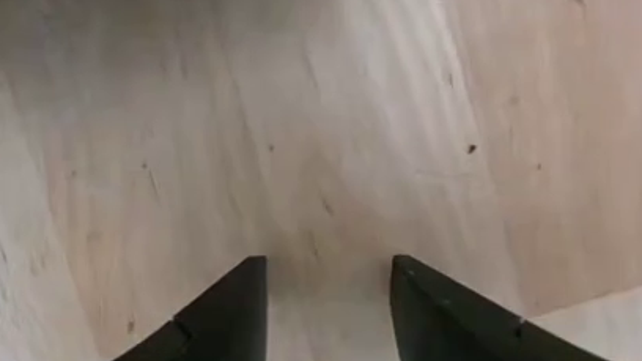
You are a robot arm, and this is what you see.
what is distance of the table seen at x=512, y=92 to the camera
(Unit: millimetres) around 111mm
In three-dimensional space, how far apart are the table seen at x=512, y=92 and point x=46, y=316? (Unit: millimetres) around 113mm
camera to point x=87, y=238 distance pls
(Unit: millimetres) around 108mm
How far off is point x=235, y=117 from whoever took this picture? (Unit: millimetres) around 108mm
